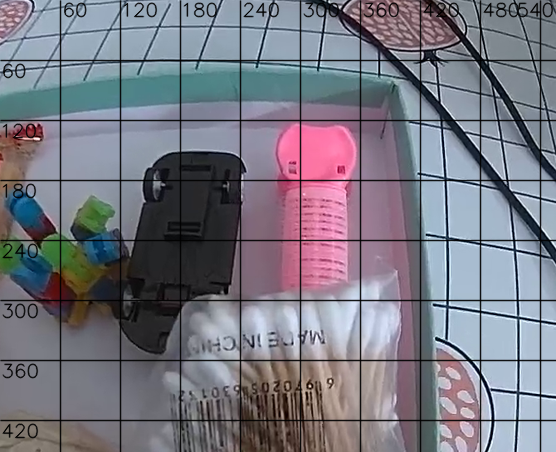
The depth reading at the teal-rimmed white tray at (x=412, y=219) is 17.5 centimeters.
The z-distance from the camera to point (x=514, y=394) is 16.3 centimeters.
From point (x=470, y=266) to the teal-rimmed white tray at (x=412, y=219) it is 3.5 centimeters.
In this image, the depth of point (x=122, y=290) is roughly 16.0 centimeters.
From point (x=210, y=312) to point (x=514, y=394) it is 12.0 centimeters.
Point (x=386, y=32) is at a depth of 25.9 centimeters.
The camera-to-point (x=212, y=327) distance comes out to 10.8 centimeters.
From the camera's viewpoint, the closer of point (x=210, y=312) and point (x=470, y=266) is point (x=210, y=312).
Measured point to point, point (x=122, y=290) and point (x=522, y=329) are 14.5 centimeters apart.
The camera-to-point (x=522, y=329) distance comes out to 17.5 centimeters.
